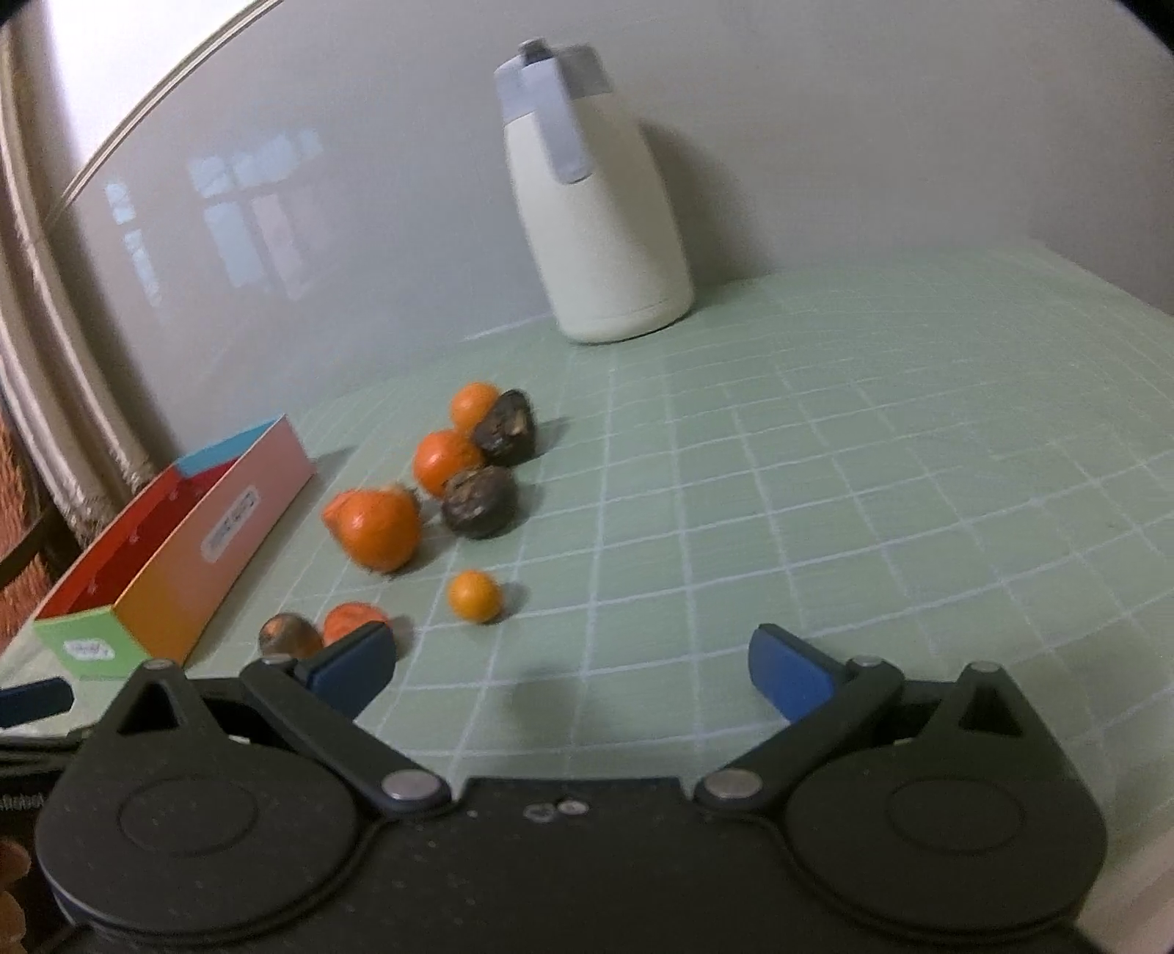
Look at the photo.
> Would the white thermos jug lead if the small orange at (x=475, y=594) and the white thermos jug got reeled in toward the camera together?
No.
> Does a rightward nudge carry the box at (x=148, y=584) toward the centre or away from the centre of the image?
Toward the centre.
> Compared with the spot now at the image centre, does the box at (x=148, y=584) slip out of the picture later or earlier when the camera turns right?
Earlier.
